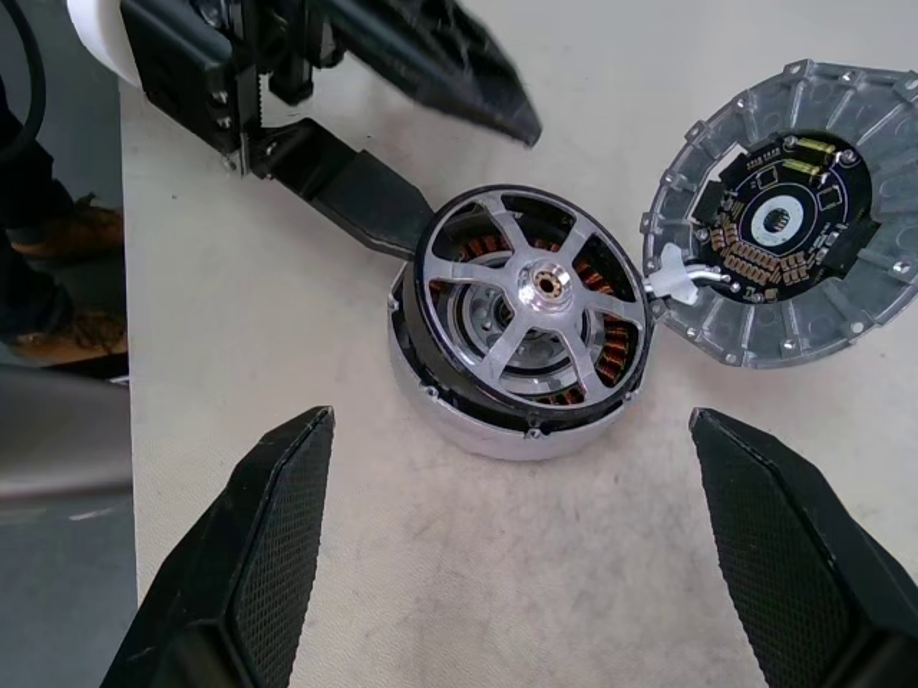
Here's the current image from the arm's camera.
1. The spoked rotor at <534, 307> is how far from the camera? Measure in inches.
6.7
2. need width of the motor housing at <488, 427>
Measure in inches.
3.2
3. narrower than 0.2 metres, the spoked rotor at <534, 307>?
yes
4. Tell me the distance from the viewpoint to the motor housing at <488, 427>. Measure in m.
0.173
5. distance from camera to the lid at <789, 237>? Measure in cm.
16.2
